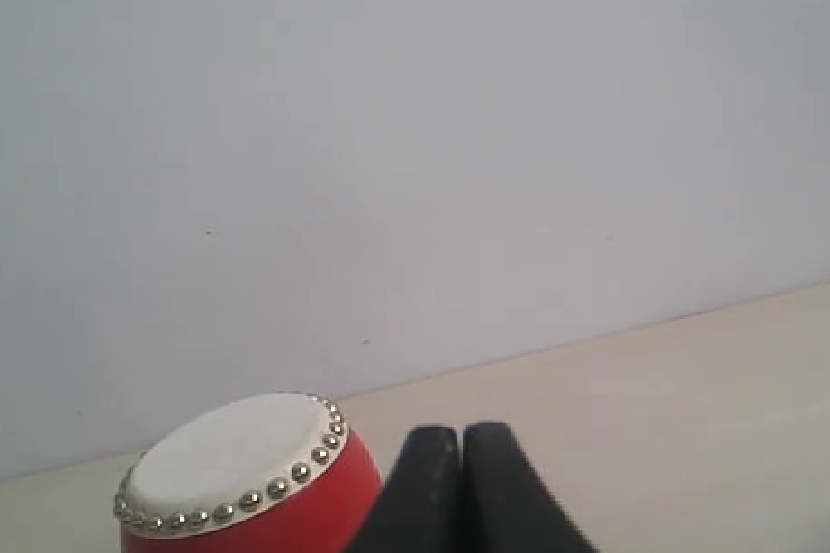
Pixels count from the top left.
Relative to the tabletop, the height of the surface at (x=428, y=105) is 22 cm.
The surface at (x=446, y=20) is 27 cm above the tabletop.
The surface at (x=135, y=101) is 27 cm above the tabletop.
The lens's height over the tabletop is 31 cm.
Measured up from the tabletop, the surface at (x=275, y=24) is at 30 cm.
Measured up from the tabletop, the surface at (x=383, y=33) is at 27 cm.
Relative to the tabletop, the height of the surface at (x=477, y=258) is 9 cm.
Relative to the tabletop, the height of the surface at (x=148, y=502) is 10 cm.
